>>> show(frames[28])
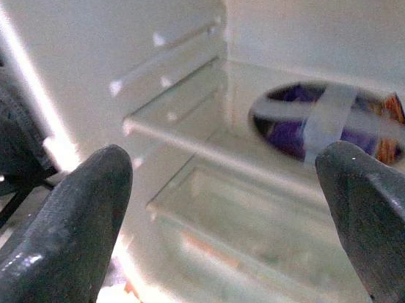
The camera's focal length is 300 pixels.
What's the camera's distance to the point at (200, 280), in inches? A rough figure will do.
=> ~24 in.
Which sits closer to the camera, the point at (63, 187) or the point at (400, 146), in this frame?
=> The point at (63, 187).
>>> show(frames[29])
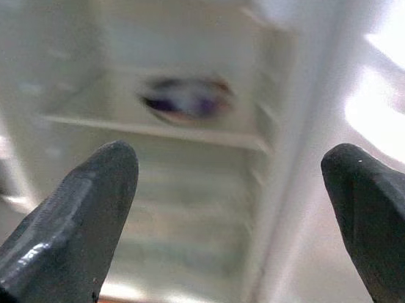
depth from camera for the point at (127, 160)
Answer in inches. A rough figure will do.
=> ~4 in.
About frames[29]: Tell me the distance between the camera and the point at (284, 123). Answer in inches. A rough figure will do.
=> ~17 in.
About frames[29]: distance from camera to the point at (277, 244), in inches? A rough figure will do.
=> ~17 in.
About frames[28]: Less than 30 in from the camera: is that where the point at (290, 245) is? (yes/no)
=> Yes.
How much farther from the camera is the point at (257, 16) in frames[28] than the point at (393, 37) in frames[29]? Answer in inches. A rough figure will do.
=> 9 in.
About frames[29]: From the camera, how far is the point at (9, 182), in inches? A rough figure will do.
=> ~18 in.
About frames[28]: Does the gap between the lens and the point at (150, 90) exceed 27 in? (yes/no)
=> No.
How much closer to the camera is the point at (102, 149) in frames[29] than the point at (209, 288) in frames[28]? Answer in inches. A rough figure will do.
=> 20 in.
